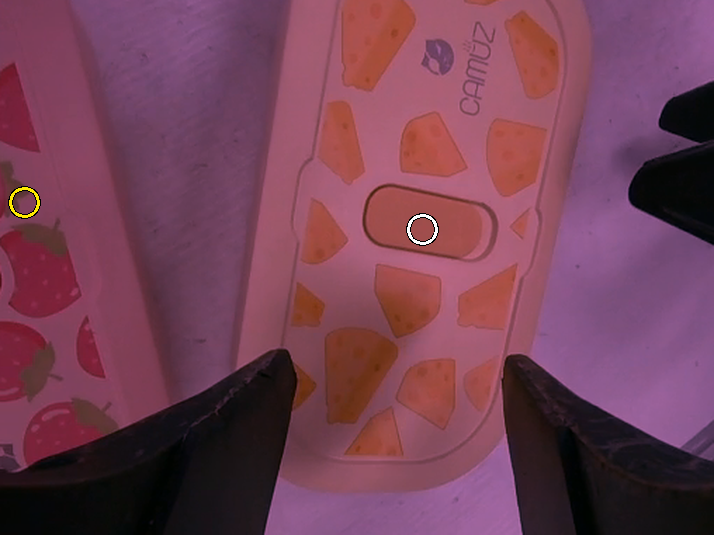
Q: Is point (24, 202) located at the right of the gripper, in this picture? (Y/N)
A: N
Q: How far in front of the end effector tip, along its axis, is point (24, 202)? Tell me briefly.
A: About 2.4 centimetres, forward only.
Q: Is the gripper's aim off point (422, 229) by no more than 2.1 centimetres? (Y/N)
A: Y
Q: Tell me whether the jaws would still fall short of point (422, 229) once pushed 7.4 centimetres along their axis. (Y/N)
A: N
